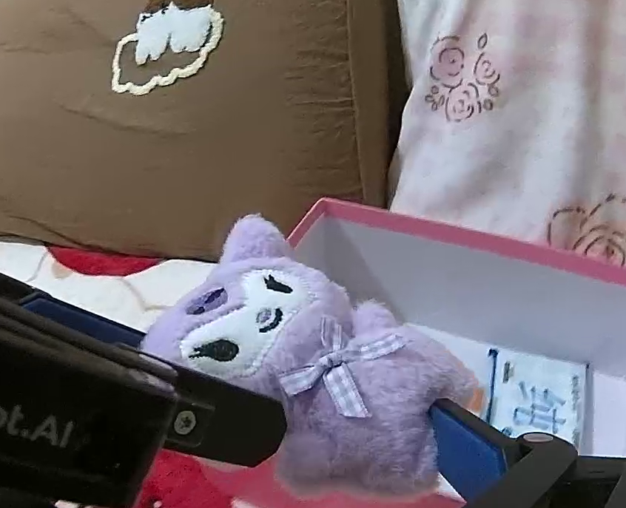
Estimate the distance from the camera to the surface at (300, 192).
Approximately 47.2 centimetres.
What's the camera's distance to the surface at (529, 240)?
Approximately 39.5 centimetres.
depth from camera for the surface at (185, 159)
I'd say 48.9 centimetres.
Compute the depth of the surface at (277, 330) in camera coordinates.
That's 14.7 centimetres.
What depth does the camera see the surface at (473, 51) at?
38.7 centimetres or so.
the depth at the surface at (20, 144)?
54.6 centimetres, roughly.
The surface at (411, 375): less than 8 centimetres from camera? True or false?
False.
